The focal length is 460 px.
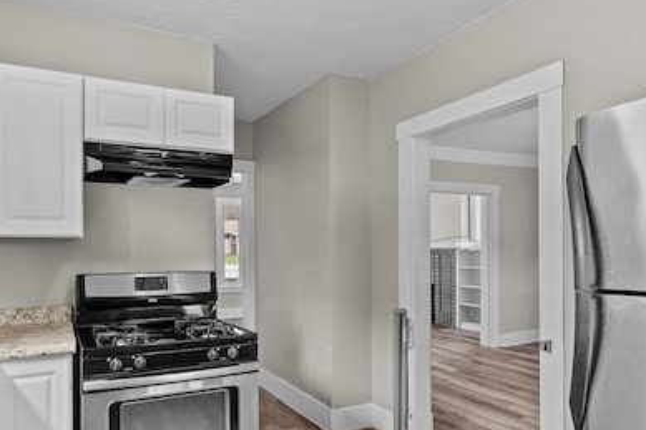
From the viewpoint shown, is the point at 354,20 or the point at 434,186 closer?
the point at 354,20

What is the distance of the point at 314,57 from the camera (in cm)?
320

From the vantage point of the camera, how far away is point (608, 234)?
1475 mm

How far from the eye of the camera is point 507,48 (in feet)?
8.85

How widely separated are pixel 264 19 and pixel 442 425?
3035mm

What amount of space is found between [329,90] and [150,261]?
1.80 m

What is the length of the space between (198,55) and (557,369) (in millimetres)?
2574

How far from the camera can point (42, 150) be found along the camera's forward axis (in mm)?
2003

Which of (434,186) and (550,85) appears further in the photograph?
(434,186)

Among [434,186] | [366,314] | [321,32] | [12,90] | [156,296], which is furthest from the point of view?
[434,186]

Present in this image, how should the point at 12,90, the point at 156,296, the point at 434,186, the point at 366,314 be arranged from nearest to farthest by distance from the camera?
the point at 12,90, the point at 156,296, the point at 366,314, the point at 434,186

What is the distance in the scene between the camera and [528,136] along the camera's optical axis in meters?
5.77

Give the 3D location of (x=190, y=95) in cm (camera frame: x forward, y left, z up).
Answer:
(242, 71, 62)

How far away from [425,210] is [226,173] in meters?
1.49

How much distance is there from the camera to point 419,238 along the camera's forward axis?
128 inches

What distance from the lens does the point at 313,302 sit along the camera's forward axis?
3.54 meters

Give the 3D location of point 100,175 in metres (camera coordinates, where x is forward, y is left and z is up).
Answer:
(2.16, 1.10, 0.20)

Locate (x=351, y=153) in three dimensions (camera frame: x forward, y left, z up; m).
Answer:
(3.50, -0.18, 0.43)

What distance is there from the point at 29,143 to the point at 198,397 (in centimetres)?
139

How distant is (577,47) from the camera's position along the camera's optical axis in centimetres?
237

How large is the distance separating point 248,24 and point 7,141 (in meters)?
1.45

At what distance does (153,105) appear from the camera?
90.8 inches

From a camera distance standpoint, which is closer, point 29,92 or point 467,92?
point 29,92
